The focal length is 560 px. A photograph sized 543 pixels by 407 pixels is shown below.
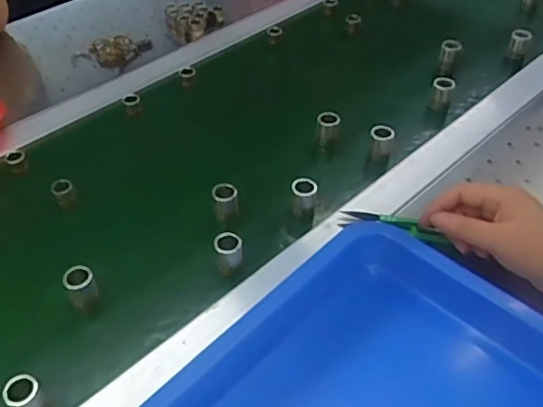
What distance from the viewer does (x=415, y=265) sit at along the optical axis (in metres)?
0.453

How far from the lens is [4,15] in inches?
29.55

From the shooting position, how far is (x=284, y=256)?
0.484 metres

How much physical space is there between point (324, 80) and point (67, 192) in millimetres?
400

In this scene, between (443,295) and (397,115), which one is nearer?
(443,295)

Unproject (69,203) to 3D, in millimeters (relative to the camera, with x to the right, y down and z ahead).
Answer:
(-195, 0, 527)

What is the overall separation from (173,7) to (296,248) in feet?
1.467

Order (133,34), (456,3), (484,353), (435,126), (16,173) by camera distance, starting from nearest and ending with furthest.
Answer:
(484,353), (16,173), (435,126), (133,34), (456,3)

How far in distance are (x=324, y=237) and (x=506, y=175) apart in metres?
0.199

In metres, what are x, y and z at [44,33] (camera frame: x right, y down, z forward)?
(-0.317, -0.238, 0.761)

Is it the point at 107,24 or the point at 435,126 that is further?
the point at 107,24

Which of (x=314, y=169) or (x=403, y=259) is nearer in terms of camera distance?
(x=403, y=259)

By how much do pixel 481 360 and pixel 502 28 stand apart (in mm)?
569

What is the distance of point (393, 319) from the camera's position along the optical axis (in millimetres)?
438

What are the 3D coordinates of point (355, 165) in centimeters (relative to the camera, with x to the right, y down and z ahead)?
(8.6, -4.0, 58.9)

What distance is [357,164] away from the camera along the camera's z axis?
589 millimetres

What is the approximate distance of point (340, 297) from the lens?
43.9cm

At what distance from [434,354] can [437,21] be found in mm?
554

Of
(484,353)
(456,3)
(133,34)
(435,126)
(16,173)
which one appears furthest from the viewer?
(456,3)

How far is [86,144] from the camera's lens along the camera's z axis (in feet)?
1.929

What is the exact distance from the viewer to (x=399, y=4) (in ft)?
2.717

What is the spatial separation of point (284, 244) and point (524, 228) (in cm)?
18.8

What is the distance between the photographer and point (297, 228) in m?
0.510
